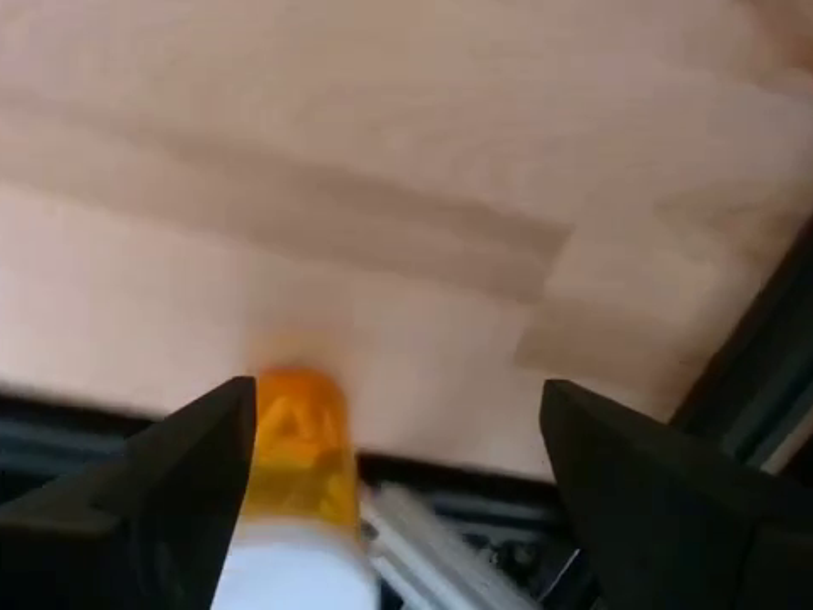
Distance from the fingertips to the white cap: 51 mm.
